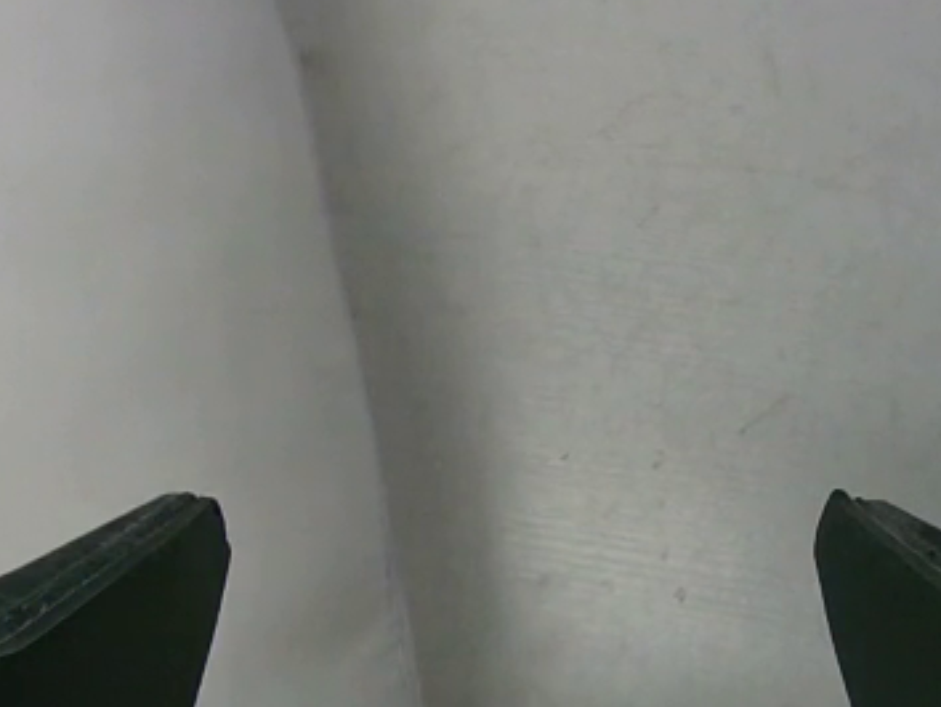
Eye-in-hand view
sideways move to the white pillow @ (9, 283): 5.1 inches left
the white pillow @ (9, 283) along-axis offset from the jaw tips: 4.4 inches
